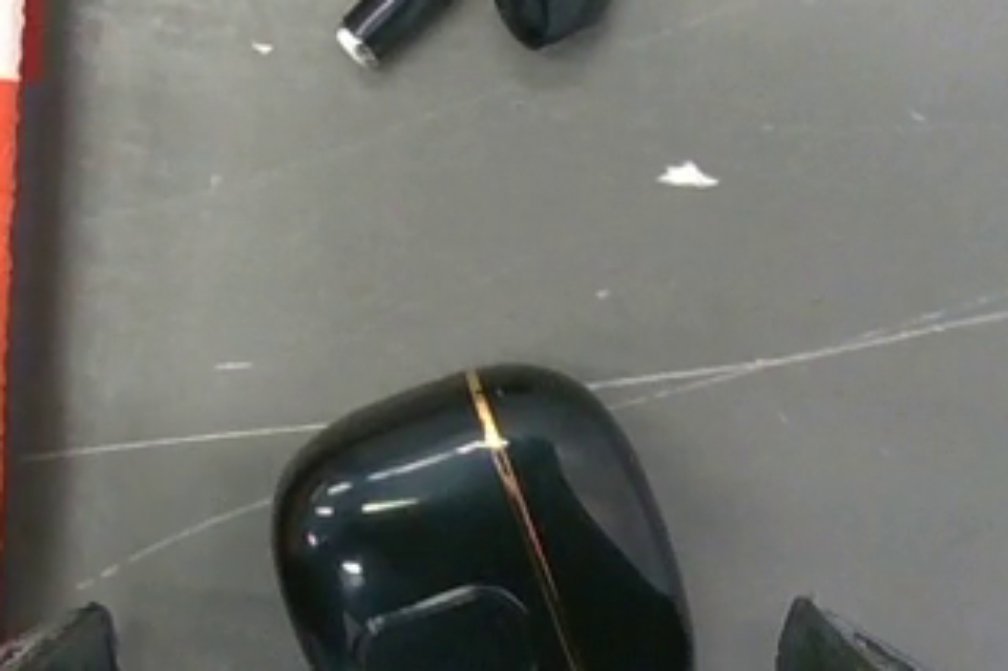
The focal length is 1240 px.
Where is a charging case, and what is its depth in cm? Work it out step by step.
Pixel: (480, 593)
Opposite edges: (307, 658), (663, 531)
Apparent span = √((663 − 307)² + (658 − 531)²) = 378 px
True span ≈ 4.3 cm
Depth = focal length × true span ÷ apparent span = 1240 × 4.3 ÷ 378 = 14.1 cm
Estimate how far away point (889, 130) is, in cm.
14.8
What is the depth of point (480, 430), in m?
0.135
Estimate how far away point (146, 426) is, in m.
0.151
